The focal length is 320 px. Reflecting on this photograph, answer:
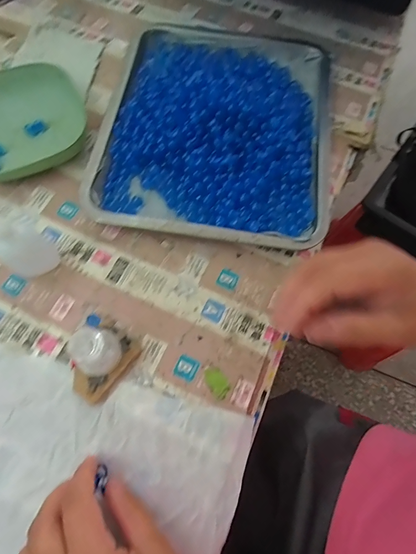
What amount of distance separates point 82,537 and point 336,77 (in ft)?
1.820

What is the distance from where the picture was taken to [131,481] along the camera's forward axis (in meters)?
0.263

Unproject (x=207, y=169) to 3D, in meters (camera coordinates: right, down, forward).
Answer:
(-0.001, -0.117, 0.351)

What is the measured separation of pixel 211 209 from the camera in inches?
13.44

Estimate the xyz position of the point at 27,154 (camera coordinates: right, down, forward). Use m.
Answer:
(-0.207, -0.141, 0.371)

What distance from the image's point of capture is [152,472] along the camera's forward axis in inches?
10.47

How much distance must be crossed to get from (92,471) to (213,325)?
15.2 cm

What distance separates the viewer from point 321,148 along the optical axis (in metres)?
0.372

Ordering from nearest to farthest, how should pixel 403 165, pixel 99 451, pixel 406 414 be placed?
pixel 99 451 < pixel 403 165 < pixel 406 414

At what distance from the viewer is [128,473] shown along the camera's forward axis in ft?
0.873

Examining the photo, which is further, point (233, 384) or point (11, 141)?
point (11, 141)

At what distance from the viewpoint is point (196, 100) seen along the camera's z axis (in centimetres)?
35.4

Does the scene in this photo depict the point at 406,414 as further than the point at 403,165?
Yes

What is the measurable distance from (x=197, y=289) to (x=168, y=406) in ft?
0.370

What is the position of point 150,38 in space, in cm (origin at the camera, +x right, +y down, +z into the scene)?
(-7.7, -32.1, 43.5)

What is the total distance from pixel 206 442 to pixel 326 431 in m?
0.170

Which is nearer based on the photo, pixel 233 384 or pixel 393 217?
pixel 233 384

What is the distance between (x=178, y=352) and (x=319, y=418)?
0.208m

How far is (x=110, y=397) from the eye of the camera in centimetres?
28.4

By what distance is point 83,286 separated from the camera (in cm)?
32.4

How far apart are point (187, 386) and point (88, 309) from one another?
0.121m

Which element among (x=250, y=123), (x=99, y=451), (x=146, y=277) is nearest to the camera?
(x=99, y=451)

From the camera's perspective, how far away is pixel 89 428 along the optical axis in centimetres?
27.5
